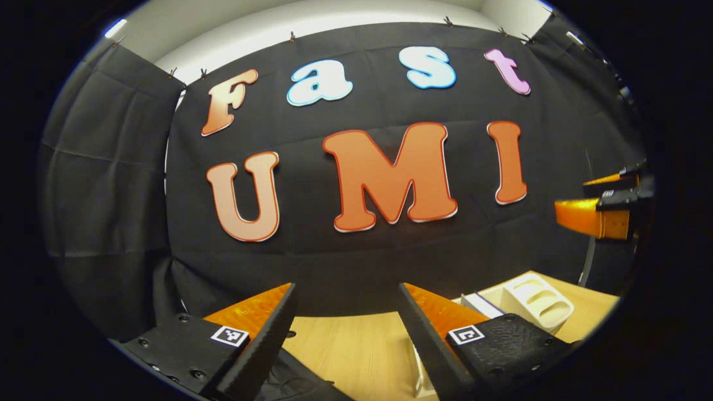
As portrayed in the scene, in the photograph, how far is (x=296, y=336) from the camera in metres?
0.53

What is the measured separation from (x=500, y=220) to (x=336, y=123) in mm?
640

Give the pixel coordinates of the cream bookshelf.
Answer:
(532, 301)

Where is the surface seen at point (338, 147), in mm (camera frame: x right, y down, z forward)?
(-51, -172, 571)

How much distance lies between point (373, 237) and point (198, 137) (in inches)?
31.06

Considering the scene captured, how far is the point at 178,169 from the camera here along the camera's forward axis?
24.22 inches

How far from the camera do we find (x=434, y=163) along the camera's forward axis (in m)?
0.57

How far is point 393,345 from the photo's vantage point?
0.45m

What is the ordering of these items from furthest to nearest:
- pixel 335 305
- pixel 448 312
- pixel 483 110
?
pixel 335 305
pixel 483 110
pixel 448 312

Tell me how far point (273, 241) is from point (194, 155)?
50.5 cm

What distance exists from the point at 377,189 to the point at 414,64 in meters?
0.51

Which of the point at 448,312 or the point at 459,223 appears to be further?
the point at 459,223

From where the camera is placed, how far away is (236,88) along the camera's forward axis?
58.1 centimetres

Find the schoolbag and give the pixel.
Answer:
[299,388]

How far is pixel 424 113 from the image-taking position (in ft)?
1.85

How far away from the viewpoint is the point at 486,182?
55.8 centimetres

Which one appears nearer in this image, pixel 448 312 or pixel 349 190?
pixel 448 312

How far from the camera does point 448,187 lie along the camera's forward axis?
0.57 m

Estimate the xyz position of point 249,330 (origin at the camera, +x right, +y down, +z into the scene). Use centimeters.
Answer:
(-5.0, 7.3, 7.2)
